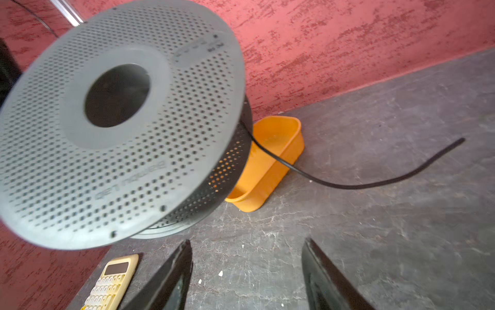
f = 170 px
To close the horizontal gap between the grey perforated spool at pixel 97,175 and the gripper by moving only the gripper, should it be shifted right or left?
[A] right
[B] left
[B] left
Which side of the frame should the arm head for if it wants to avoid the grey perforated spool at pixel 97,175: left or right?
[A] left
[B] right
[B] right
